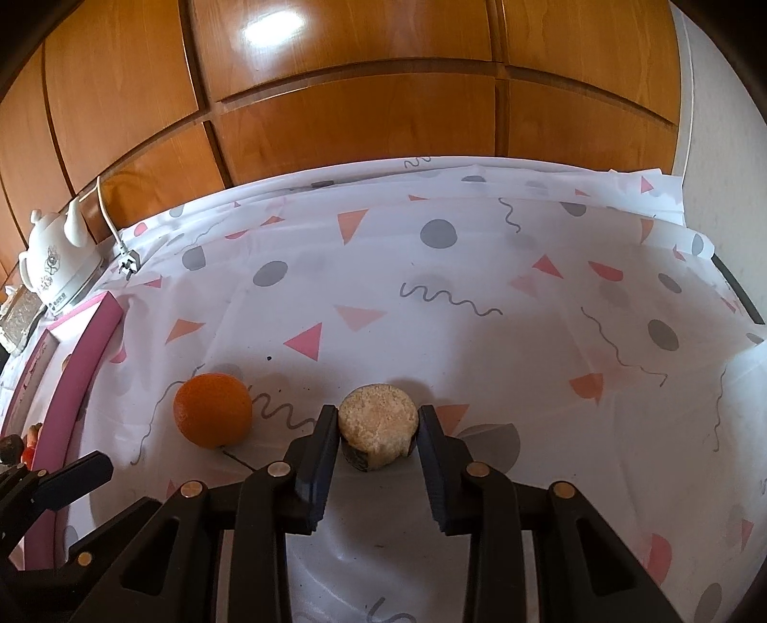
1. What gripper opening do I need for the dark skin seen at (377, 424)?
3.1 centimeters
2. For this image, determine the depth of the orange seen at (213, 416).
11.6 centimeters
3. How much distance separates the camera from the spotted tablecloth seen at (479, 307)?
17.9 centimeters
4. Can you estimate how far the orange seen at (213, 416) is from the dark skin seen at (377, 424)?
7.4 centimeters
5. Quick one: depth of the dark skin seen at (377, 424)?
10.9 centimeters
